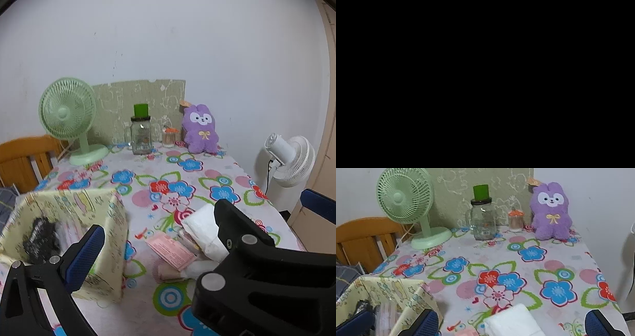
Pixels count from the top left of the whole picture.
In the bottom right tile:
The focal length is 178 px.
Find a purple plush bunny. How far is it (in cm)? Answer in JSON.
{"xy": [550, 213], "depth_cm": 56.5}
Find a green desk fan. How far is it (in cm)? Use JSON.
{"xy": [405, 198], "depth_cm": 45.3}
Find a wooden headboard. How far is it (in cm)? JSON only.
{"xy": [360, 238], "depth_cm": 75.8}
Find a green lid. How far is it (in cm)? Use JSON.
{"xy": [481, 192], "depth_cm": 54.0}
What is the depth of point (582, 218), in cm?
69.1
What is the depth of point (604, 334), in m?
0.081
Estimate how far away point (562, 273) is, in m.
0.428
